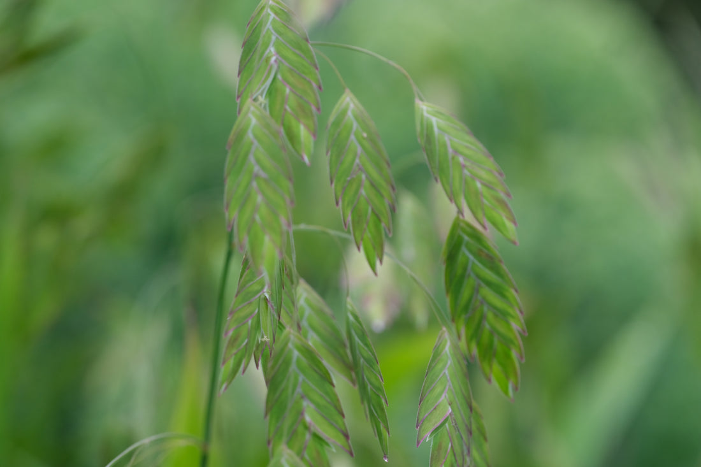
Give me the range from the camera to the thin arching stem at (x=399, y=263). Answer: around 6.2in
